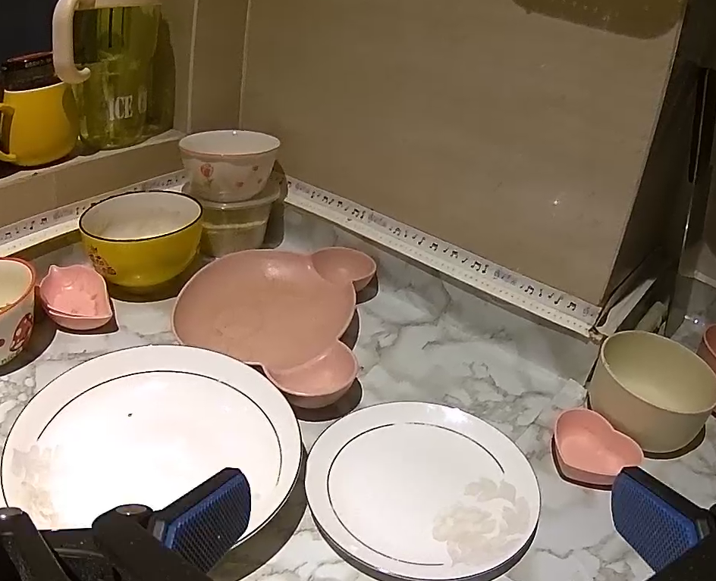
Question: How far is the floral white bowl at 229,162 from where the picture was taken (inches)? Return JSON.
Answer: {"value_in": 22.6}

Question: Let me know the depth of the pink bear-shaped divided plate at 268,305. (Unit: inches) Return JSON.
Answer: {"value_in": 22.0}

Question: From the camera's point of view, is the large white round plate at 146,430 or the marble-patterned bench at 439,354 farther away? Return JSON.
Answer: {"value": "marble-patterned bench"}

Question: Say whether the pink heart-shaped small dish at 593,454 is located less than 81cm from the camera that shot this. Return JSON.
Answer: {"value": true}

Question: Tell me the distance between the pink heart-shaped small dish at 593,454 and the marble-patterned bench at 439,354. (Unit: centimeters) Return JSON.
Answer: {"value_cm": 17.0}

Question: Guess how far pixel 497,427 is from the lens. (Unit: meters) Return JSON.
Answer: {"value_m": 0.437}

